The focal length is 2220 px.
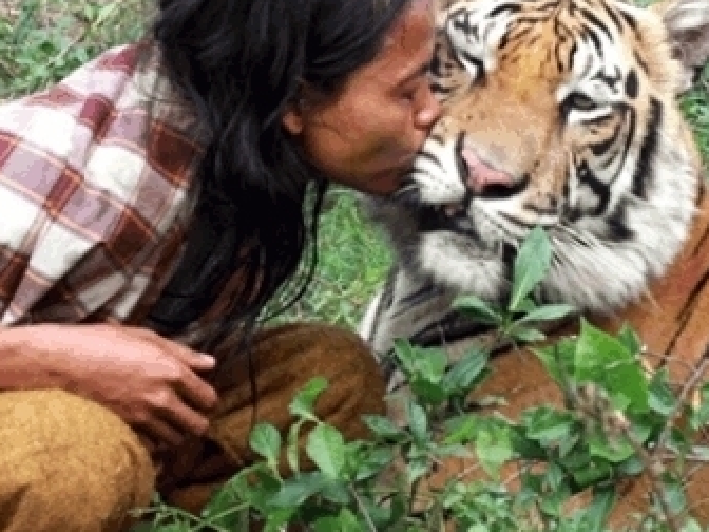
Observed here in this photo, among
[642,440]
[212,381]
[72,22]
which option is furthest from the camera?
[72,22]

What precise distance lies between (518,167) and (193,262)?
50cm

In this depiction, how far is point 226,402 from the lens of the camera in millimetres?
3079

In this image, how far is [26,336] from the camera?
272 cm

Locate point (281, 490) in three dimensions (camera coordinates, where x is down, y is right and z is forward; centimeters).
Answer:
(28, -9, 274)

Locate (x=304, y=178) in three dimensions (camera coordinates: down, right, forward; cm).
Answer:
(-11, -6, 282)

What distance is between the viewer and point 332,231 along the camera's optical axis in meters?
4.94

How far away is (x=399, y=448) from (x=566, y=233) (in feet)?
1.75

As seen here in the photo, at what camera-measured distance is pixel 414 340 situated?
3.28 m

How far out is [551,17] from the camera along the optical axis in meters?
3.34

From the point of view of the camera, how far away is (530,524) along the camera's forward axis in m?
2.65

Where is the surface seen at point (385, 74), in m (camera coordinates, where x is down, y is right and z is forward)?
(-0.24, 0.04, 2.76)

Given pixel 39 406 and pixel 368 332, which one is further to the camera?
pixel 368 332

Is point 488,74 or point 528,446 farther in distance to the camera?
point 488,74

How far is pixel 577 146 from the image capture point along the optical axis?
3237 millimetres

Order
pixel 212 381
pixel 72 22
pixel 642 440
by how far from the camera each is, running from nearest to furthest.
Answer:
pixel 642 440, pixel 212 381, pixel 72 22

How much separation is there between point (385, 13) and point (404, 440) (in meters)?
0.53

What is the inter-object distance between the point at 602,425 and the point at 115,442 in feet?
2.28

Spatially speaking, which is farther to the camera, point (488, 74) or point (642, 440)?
point (488, 74)

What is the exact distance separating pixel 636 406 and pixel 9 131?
33.8 inches

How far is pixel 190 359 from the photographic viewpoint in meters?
2.81

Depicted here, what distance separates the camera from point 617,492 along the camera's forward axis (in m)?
2.68

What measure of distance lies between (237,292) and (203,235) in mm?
132
